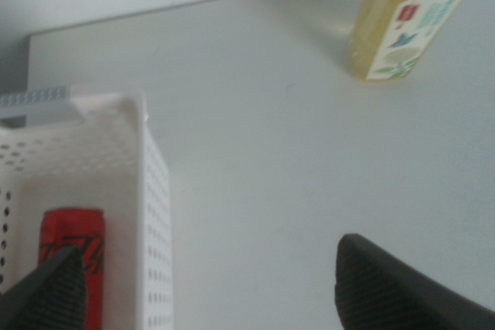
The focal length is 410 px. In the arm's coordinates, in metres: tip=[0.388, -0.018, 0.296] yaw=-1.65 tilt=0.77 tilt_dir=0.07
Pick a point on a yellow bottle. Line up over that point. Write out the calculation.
Yellow bottle: at (398, 26)
Going straight down, the gripper lands at: (257, 305)
Gap right in the image ≈ 0.126 m
Gap up in the image ≈ 0.192 m
Image right, in the arm's axes = (cos(yaw), sin(yaw)) = (cos(-1.65), sin(-1.65)) = (-0.079, -0.997)
Image up, in the arm's axes = (-sin(yaw), cos(yaw)) = (0.997, -0.079)
Move = gap right * image right + gap up * image up = 0.126 * (-0.079, -0.997) + 0.192 * (0.997, -0.079) = (0.181, -0.141) m
Target = tip + move = (0.388, -0.018) + (0.181, -0.141) = (0.569, -0.159) m
Length of the move = sqrt(0.181^2 + (-0.141)^2) = 0.229 m
Lined up before the move (within 0.02 m)? 0.229 >= 0.02, so no
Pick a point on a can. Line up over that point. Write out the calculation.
Can: at (71, 225)
Going straight down, the gripper lands at: (257, 305)
Gap right in the image ≈ -0.145 m
Gap up in the image ≈ 0.068 m
Image right, in the arm's axes = (cos(yaw), sin(yaw)) = (cos(-1.65), sin(-1.65)) = (-0.079, -0.997)
Image up, in the arm's axes = (-sin(yaw), cos(yaw)) = (0.997, -0.079)
Move = gap right * image right + gap up * image up = -0.145 * (-0.079, -0.997) + 0.068 * (0.997, -0.079) = (0.079, 0.139) m
Target = tip + move = (0.388, -0.018) + (0.079, 0.139) = (0.467, 0.121) m
Length of the move = sqrt(0.079^2 + 0.139^2) = 0.160 m
Lined up before the move (within 0.02 m)? 0.160 >= 0.02, so no
